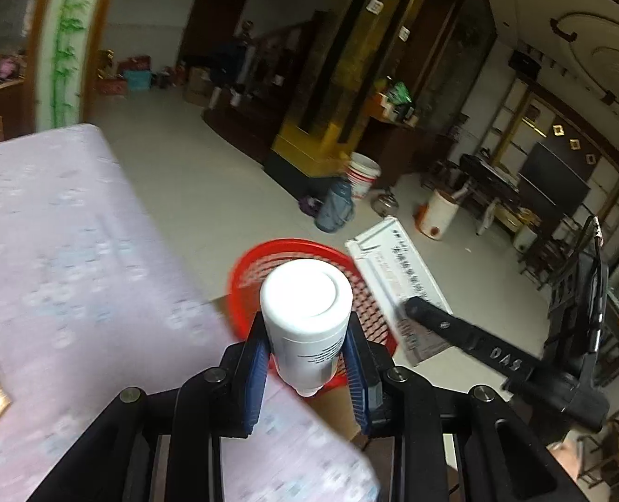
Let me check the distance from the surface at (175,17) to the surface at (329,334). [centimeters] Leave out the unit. 492.2
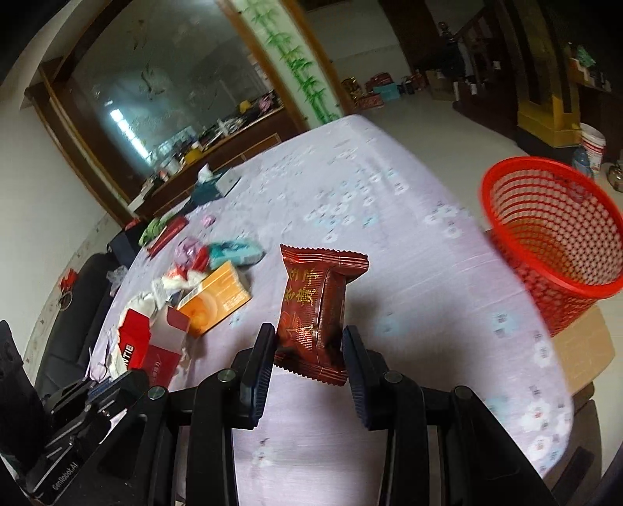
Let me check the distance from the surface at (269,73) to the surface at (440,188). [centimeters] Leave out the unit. 104.9
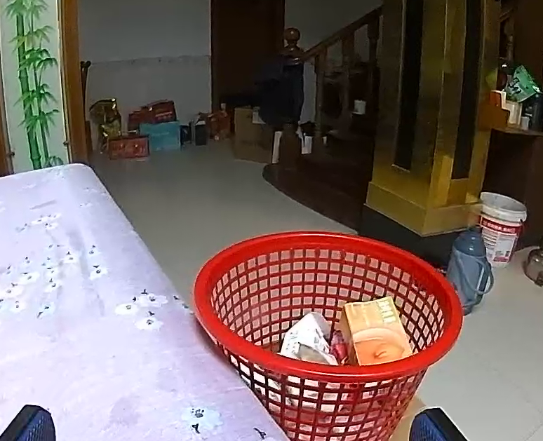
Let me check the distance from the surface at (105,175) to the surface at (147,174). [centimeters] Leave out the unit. 37.3
